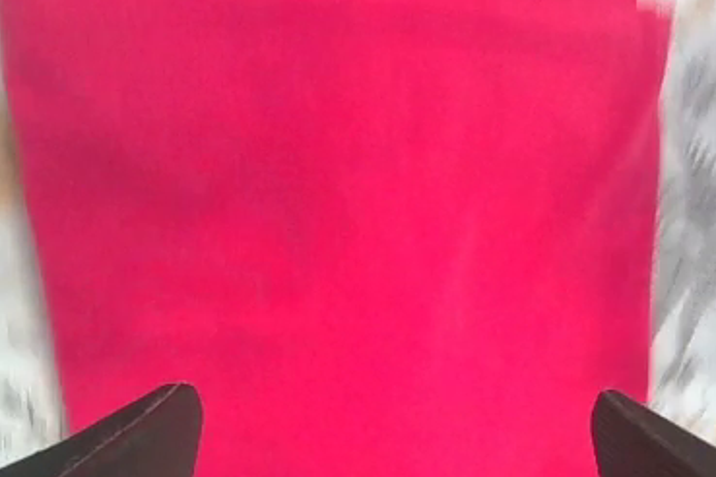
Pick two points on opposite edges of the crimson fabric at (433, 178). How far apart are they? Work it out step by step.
True size ~ 21.7 cm
Opposite edges: (38, 250), (657, 138)
Size in the image = sqrt((657 - 38)**2 + (250 - 138)**2) = 629 px
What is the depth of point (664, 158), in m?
0.303
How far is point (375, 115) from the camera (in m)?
0.237
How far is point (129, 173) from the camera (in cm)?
21.2
